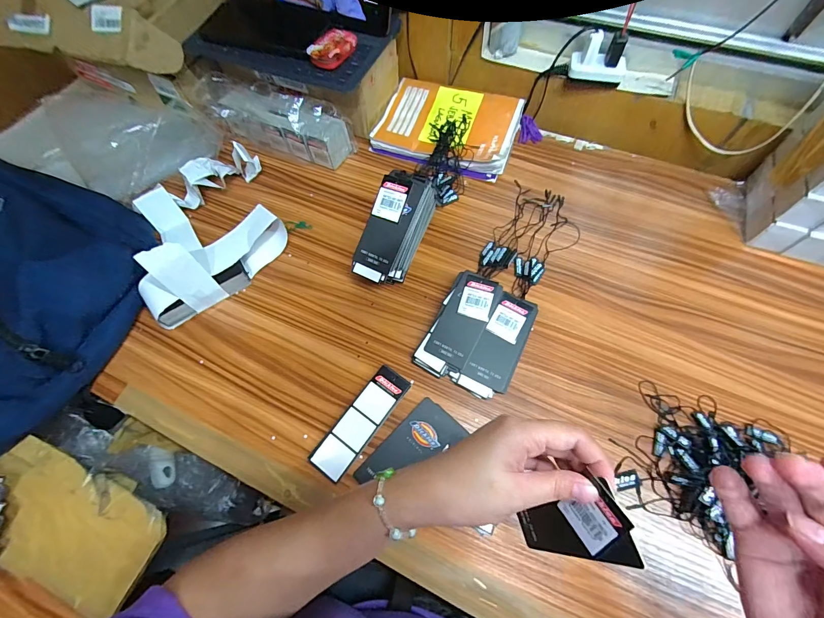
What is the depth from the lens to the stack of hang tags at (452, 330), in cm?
41.4
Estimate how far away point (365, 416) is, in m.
0.369
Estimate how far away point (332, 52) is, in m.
0.462
